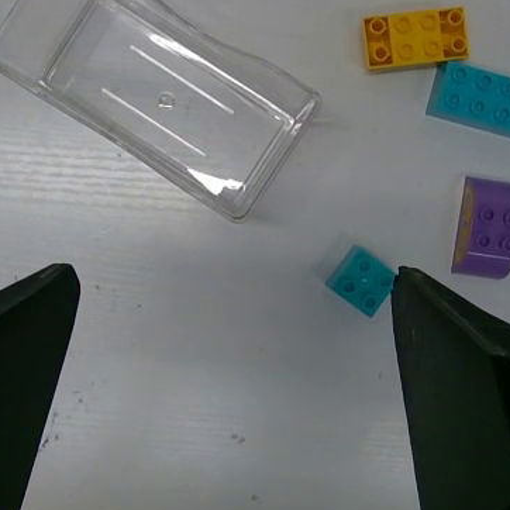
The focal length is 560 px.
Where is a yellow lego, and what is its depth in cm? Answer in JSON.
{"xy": [419, 37], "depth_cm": 33.1}
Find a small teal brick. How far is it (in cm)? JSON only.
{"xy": [478, 99], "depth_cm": 33.0}
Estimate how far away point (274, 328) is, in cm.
35.2
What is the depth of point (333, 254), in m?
0.35
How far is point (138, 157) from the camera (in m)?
0.34
